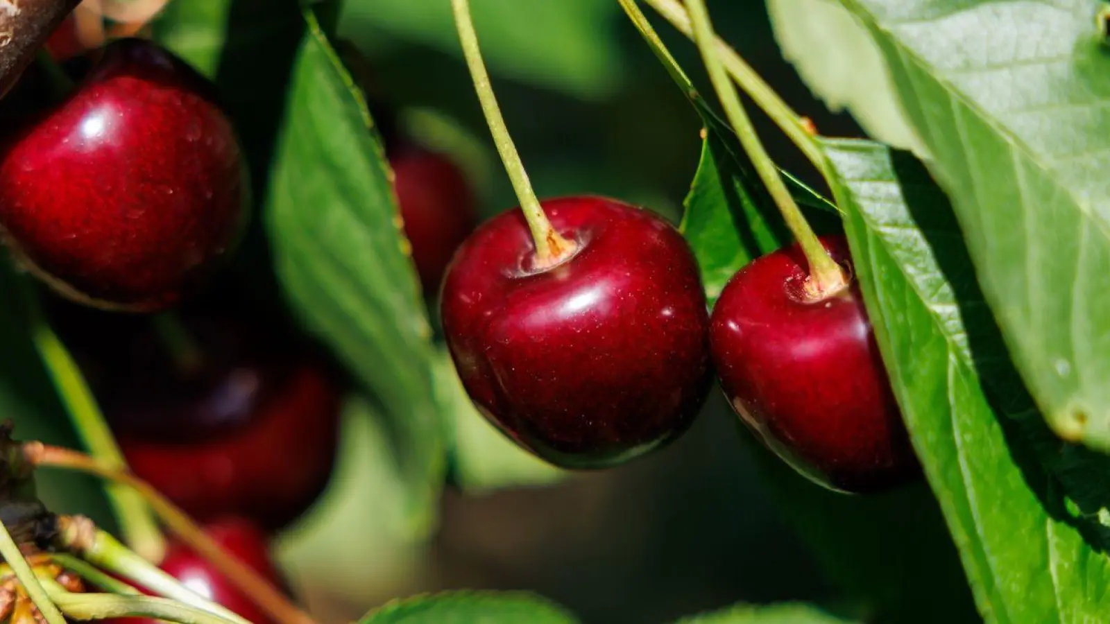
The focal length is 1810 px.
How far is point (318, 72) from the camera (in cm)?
17.4
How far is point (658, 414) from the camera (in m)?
0.15
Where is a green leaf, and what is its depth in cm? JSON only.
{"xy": [352, 258], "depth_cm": 18.2}
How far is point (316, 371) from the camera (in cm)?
20.5
